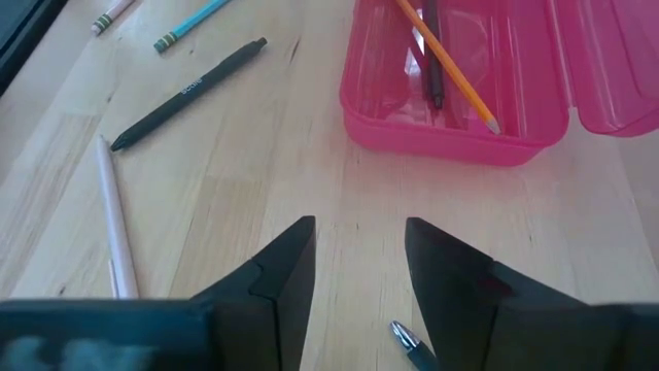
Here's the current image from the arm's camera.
Please tell me the depth of the orange pencil at (447,57) as seen from the camera. In inches, please. Number only. 9.9
What's the depth to point (616,186), in inches? Number only. 8.5
What's the distance between point (103,223) and the orange pencil at (447,57), in inches? Number only. 10.4
How far are point (252,19) and point (211,33) from each other, in inches? Number only. 1.5
Which is at less depth: point (51,29) or point (103,223)? point (103,223)
